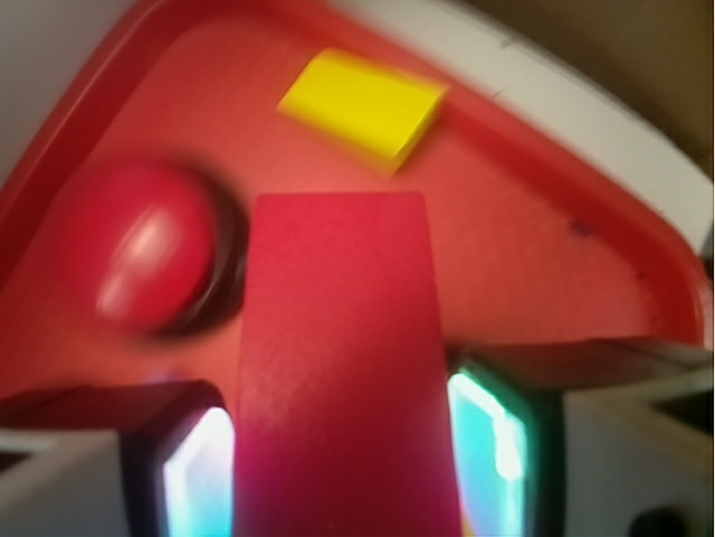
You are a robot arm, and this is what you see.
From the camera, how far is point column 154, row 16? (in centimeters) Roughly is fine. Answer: Point column 154, row 16 sits about 18 centimeters away.
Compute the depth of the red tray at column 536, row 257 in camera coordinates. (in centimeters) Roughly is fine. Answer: Looks like 16 centimeters.
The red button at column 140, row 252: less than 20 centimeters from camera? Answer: yes
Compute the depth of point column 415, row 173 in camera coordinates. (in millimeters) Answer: Roughly 163 millimeters from the viewpoint.
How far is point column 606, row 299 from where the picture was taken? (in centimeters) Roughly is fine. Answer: Point column 606, row 299 sits about 15 centimeters away.
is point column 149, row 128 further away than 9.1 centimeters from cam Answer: yes
